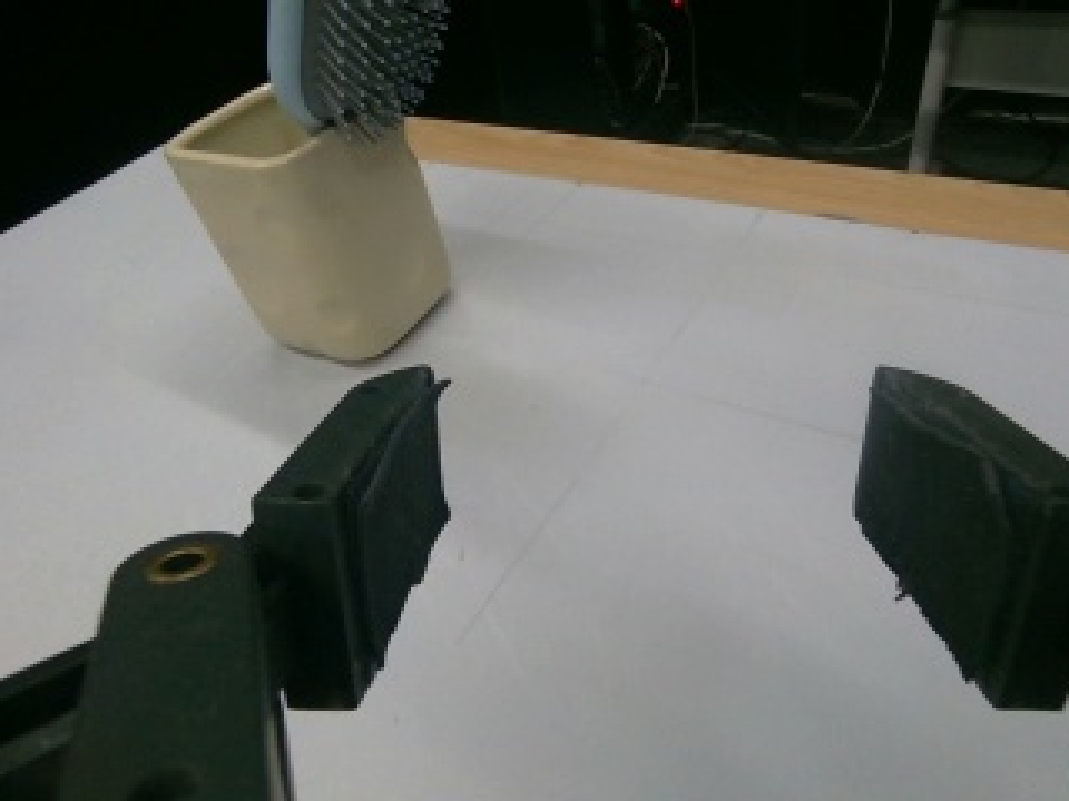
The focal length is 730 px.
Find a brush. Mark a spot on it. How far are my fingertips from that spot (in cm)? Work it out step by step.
Where the fingertips would meet: pixel (651, 442), depth ≈ 11.2 cm
Brush: pixel (355, 48), depth ≈ 25.7 cm
Forward = object depth - fingertip depth = 25.7 - 11.2 = 14.5 cm
Right of the fingertips ≈ -9.3 cm
Down from the fingertips ≈ -13.2 cm
Distance = sqrt(forward^2 + right^2 + down^2) = sqrt(14.5^2 + (-9.3)^2 + (-13.2)^2) = 21.7 cm
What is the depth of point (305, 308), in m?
0.324
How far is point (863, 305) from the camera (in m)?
0.332
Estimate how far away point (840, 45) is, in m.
1.539
